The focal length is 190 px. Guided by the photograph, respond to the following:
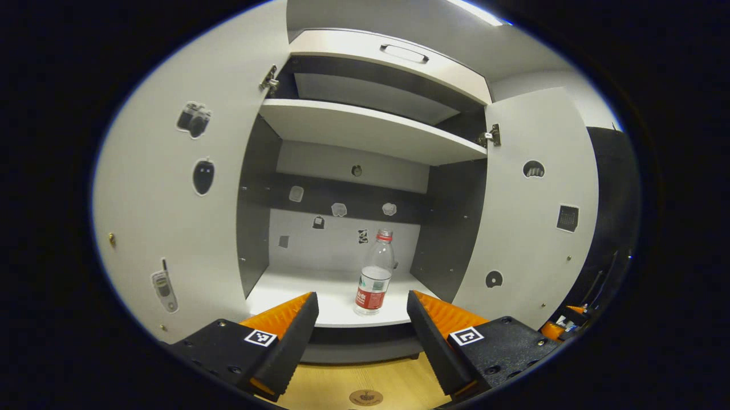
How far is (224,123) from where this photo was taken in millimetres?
139

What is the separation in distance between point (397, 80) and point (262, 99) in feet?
1.005

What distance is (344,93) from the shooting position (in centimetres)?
43.0

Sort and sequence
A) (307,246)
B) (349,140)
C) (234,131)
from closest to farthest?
(234,131)
(349,140)
(307,246)

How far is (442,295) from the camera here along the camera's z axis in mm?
411

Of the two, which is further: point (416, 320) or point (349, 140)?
point (349, 140)

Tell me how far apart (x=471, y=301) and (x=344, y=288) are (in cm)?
33.2

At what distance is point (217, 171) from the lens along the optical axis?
0.511 ft

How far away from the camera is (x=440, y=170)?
1.748 ft

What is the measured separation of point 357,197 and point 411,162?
0.743 feet

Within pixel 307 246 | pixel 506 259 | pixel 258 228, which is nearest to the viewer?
pixel 506 259

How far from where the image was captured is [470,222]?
1.238 feet

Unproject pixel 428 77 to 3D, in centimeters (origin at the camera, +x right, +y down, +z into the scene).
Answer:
(14.2, -33.0, 28.7)

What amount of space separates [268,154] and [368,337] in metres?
0.654

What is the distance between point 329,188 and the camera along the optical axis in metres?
0.540

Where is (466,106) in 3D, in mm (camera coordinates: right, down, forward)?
(271, -308, 358)

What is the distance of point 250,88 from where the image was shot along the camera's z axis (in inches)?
6.23

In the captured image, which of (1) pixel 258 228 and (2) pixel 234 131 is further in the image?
(1) pixel 258 228

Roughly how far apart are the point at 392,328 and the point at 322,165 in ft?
2.099

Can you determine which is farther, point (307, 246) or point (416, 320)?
point (307, 246)

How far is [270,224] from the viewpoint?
505mm

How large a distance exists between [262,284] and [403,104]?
0.691 m

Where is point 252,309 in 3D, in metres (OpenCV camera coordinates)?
(-0.225, 0.234, 0.262)
